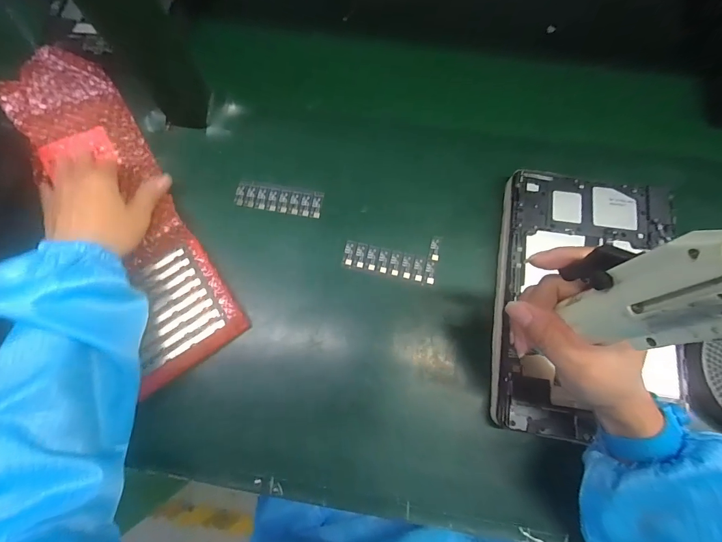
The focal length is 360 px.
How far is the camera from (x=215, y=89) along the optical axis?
0.410 m

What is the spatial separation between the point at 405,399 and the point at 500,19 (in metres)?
0.542

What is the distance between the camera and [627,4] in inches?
19.80

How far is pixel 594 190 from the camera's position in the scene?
35.3 cm

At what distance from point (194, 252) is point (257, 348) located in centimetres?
11.3

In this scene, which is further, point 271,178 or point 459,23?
point 459,23

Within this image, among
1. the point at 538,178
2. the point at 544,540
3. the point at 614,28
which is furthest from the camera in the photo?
the point at 614,28

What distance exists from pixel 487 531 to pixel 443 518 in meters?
0.038

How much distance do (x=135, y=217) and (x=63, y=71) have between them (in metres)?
0.227

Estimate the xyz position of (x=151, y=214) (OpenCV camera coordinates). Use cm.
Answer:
(-21.2, -5.7, 36.6)

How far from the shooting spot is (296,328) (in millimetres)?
352

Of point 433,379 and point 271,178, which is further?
point 271,178

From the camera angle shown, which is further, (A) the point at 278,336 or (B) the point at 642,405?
(A) the point at 278,336

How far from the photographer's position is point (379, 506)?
31.0 cm

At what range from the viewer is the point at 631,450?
248 millimetres

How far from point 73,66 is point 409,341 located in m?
0.486

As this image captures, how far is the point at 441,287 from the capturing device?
35.8 centimetres

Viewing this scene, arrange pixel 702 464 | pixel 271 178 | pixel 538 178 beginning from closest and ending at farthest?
pixel 702 464
pixel 538 178
pixel 271 178

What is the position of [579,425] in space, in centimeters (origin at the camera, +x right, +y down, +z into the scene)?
(18.0, 12.7, 29.7)

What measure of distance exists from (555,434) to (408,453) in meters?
0.123

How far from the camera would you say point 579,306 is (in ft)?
0.696

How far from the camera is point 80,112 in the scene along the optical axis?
41.4cm

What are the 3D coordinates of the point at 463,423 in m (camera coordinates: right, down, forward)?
(0.092, 0.137, 0.325)
